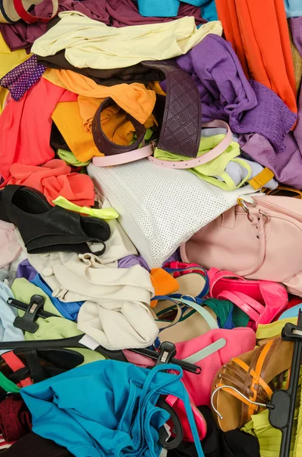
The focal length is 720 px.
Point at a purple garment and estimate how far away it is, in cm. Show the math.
Pixel: (236, 93)
Edges: (192, 50), (283, 139)
Span in the image = √((283 − 192)² + (139 − 50)²) = 127 px
Real span ≈ 28.0 cm
Depth = focal length × real span ÷ span in the image = 720 × 28.0 ÷ 127 = 158.7 cm
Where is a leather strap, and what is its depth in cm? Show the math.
Pixel: (157, 161)
Edges: (93, 158), (230, 143)
Span in the image = √((230 − 93)² + (158 − 143)²) = 138 px
Real span ≈ 30.2 cm
Depth = focal length × real span ÷ span in the image = 720 × 30.2 ÷ 138 = 157.6 cm
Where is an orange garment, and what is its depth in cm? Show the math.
Pixel: (118, 92)
Edges: (46, 74), (154, 106)
Span in the image = √((154 − 46)² + (106 − 74)²) = 113 px
Real span ≈ 23.9 cm
Depth = focal length × real span ÷ span in the image = 720 × 23.9 ÷ 113 = 152.3 cm
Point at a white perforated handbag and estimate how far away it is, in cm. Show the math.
Pixel: (161, 205)
Edges: (99, 191), (217, 215)
Span in the image = √((217 − 99)² + (215 − 191)²) = 120 px
Real span ≈ 25.7 cm
Depth = focal length × real span ÷ span in the image = 720 × 25.7 ÷ 120 = 154.2 cm
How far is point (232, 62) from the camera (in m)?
1.570
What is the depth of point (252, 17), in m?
1.571
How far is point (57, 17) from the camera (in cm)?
167.1
